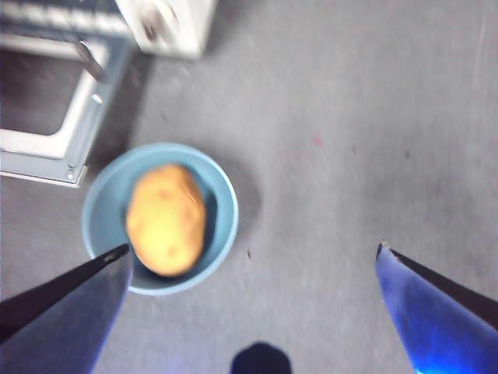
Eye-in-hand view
**Question:** How long is a straight line from the fingertips to the potato in mm? Just the number.
**Answer:** 164

**Question:** In this wrist-cam shot, is the blue bowl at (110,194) right of the fingers? Yes or no?
**Answer:** no

**Question:** Along the line the hand is pointing, how far ahead of the fingertips does the blue bowl lie in mm? Just the number.
**Answer:** 162

